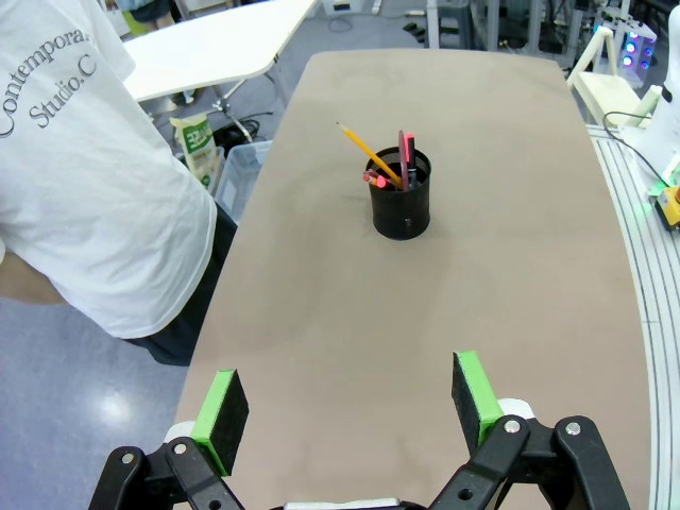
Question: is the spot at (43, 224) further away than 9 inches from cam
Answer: Yes

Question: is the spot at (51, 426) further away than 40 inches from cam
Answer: Yes

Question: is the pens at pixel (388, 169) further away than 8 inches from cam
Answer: Yes

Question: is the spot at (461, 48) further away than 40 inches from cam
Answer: Yes

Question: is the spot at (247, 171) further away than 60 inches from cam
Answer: Yes

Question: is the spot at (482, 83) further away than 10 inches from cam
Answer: Yes

